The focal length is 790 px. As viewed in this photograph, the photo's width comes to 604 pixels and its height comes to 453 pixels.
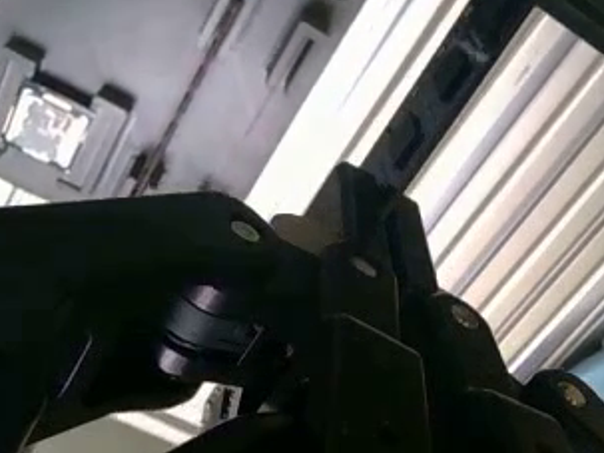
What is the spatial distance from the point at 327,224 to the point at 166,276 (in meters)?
0.049

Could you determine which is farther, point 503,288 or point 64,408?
point 503,288

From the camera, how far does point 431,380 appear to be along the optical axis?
0.364ft

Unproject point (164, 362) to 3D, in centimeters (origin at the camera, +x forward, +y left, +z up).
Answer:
(10.5, 1.8, -1.8)

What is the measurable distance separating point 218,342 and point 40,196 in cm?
34.1

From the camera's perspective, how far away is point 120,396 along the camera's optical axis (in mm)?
98

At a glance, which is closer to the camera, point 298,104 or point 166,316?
point 166,316

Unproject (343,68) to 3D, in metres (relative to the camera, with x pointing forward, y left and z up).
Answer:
(0.390, -0.021, 0.078)

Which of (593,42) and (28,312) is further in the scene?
(593,42)

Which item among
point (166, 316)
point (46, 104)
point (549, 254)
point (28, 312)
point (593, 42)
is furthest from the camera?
point (549, 254)

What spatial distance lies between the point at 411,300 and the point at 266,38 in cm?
27.2

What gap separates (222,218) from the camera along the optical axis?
0.372 feet

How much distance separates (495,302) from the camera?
17.78 inches

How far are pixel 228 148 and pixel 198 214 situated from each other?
0.298m

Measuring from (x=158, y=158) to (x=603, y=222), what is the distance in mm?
240

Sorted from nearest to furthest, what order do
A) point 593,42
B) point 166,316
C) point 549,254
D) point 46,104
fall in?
point 166,316 < point 593,42 < point 46,104 < point 549,254

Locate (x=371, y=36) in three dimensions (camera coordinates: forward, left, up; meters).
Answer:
(0.382, -0.034, 0.091)

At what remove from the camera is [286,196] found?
0.425 m

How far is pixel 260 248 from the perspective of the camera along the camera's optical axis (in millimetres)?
111

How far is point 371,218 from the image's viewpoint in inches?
5.58

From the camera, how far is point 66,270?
89mm

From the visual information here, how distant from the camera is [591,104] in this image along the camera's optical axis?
0.393 metres
